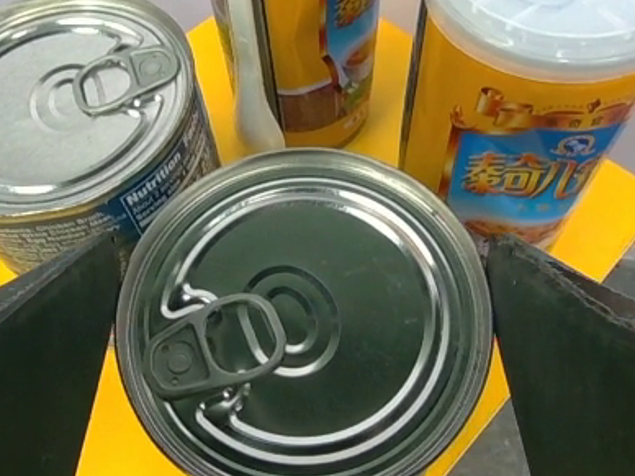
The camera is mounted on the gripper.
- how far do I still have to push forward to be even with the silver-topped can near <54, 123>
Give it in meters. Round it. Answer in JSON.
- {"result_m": 0.05}
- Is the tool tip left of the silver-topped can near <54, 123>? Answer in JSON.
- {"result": false}
